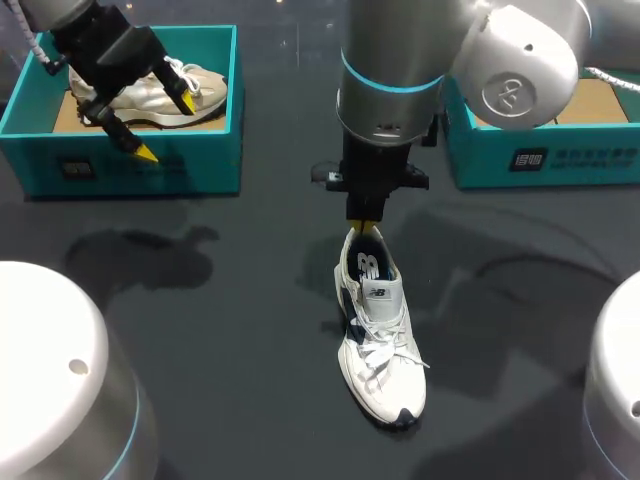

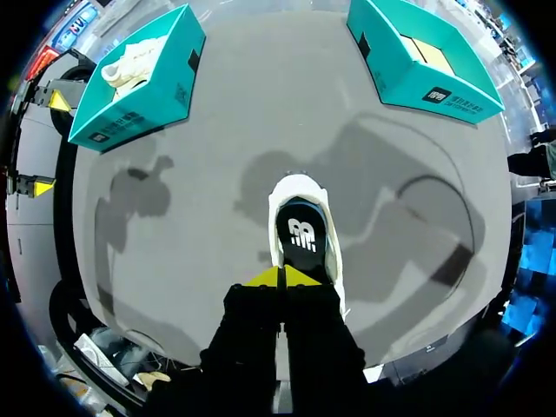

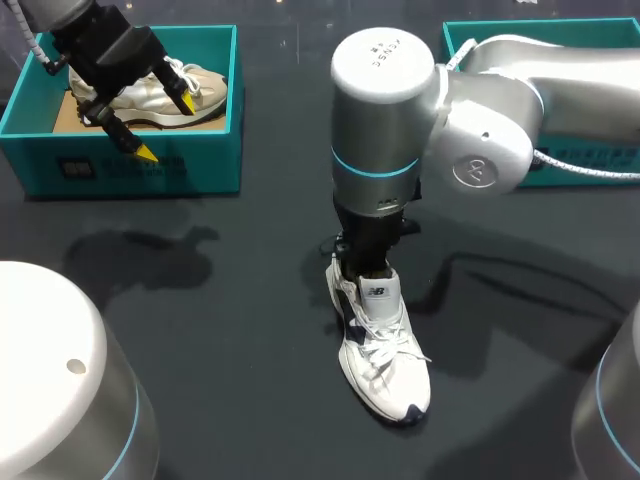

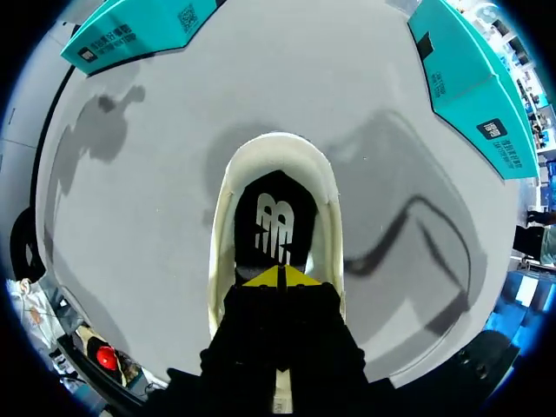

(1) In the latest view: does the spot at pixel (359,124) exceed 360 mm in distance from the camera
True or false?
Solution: false
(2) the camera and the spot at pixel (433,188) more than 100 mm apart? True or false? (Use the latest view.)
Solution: true
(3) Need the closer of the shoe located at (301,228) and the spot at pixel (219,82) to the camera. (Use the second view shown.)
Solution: Pretty sure it's the shoe located at (301,228).
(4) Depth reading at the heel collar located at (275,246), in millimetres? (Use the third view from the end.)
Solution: About 218 mm.
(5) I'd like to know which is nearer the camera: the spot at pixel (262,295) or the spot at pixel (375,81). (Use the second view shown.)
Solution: Pretty sure it's the spot at pixel (262,295).
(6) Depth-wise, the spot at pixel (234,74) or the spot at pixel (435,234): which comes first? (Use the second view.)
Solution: The spot at pixel (435,234) is nearer.
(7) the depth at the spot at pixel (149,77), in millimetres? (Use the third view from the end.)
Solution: Estimated at 183 mm.
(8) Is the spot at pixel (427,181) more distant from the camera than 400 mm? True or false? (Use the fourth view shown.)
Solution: false
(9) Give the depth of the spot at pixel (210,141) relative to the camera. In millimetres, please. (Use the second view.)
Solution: It's about 317 mm away.
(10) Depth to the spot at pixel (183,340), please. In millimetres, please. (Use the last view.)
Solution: That's 180 mm.
